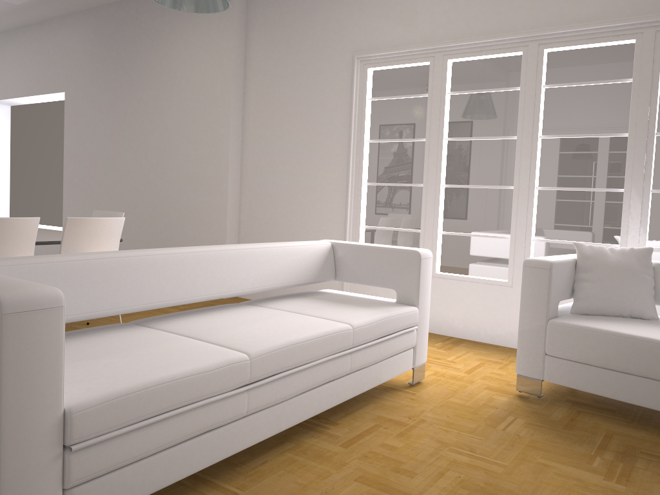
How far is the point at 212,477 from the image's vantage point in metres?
2.29

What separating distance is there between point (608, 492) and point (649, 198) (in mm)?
2451

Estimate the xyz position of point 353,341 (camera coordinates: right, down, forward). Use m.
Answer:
(0.12, 0.53, 2.86)

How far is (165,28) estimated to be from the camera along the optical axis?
21.9 feet

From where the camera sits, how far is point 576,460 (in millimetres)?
2601

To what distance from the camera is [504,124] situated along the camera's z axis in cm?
468

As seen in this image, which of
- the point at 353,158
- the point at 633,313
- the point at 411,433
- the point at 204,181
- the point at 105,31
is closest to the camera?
the point at 411,433

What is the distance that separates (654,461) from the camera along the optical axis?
2.63m

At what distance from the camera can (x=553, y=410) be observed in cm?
323

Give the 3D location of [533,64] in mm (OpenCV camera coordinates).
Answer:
(1600, -1344, 4482)

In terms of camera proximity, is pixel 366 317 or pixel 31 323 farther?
pixel 366 317

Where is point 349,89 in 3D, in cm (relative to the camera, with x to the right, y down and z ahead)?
(19, -140, 547)

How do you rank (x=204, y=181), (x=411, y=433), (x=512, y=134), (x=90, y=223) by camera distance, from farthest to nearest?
(x=204, y=181) > (x=512, y=134) > (x=90, y=223) > (x=411, y=433)

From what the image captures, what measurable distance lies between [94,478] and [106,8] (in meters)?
7.02

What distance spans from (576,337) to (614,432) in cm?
52

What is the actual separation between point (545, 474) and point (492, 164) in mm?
2831

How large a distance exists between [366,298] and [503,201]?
67.9 inches

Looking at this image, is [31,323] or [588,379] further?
[588,379]

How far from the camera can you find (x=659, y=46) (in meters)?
4.00

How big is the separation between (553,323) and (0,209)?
30.5ft

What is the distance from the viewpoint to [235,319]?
9.16ft

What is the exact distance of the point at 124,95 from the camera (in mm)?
7160

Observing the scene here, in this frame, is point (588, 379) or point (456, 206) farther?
point (456, 206)
